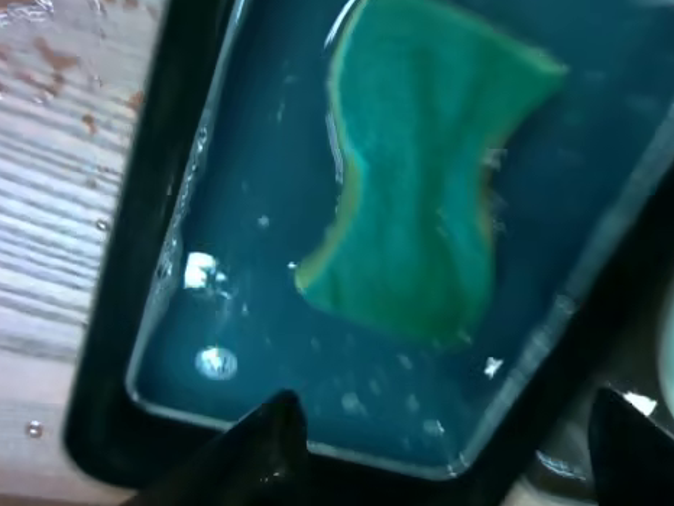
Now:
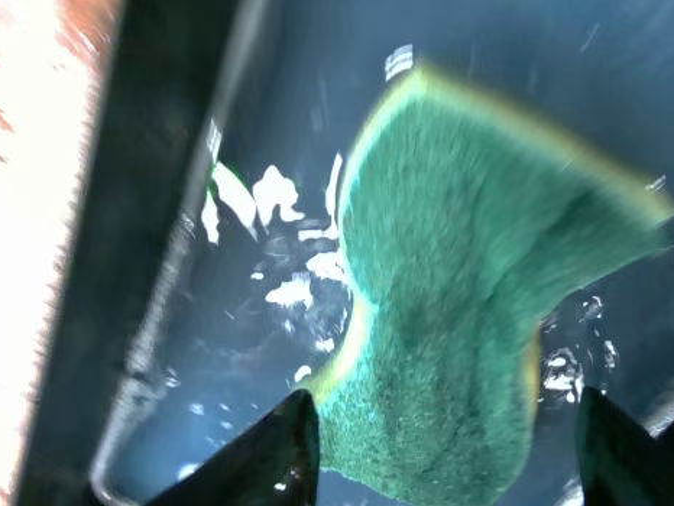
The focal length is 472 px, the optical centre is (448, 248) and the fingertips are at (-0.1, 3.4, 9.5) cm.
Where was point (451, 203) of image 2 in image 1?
[415, 62]
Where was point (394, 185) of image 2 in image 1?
[374, 50]
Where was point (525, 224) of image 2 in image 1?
[466, 72]
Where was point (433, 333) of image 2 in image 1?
[410, 173]
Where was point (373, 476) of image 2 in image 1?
[369, 308]
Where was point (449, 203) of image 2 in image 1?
[413, 62]
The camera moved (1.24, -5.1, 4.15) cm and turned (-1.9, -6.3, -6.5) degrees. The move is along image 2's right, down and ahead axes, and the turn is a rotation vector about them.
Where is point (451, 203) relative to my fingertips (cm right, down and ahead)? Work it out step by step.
Same point in image 1: (415, 62)
Lens distortion: small
Corrected for the turn = (415, 62) rotated by (1.9, 6.3, 6.5) degrees = (489, 44)
Parallax in y = 44 − 203 = -159 px
Pixels from centre = 44 − 248 = -204 px
Depth = (focal length × move down − pixels from centre × move ahead) / parallax = (472 × (-5.1) − (-204) × 4.15) / (-159) = (-2407.2 − (-846.6)) / (-159) = -1560.6 / (-159) = 9.8 cm
Right of the camera = (x − centre x) × depth / focal length = (451 − 448) × 9.8 / 472 = 0.1 cm
Down from the camera = (y − centre y) × depth / focal length = (203 − 248) × 9.8 / 472 = -0.9 cm
From the fingertips = (right, down, depth) − fingertips = (0.1, -0.9, 9.8) − (-0.1, 3.4, 9.5) = (0.2, -4.3, 0.3) cm
Would the fingertips close on that exact spot? no
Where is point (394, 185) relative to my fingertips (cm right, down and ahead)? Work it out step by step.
Same point in image 1: (374, 50)
Lens distortion: small
Corrected for the turn = (374, 50) rotated by (1.9, 6.3, 6.5) degrees = (449, 29)
Parallax in y = 29 − 185 = -156 px
Pixels from centre = 29 − 248 = -219 px
Depth = (focal length × move down − pixels from centre × move ahead) / parallax = (472 × (-5.1) − (-219) × 4.15) / (-156) = (-2407.2 − (-908.85)) / (-156) = -1498.35 / (-156) = 9.6 cm
Right of the camera = (x − centre x) × depth / focal length = (394 − 448) × 9.6 / 472 = -1.1 cm
Down from the camera = (y − centre y) × depth / focal length = (185 − 248) × 9.6 / 472 = -1.3 cm
From the fingertips = (right, down, depth) − fingertips = (-1.1, -1.3, 9.6) − (-0.1, 3.4, 9.5) = (-1.0, -4.7, 0.1) cm
Would the fingertips close on that exact spot? no
